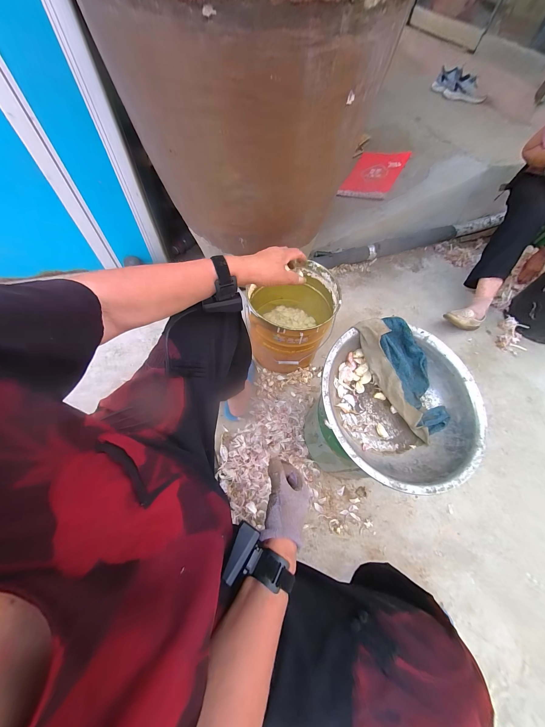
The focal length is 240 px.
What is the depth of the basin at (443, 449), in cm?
51.7
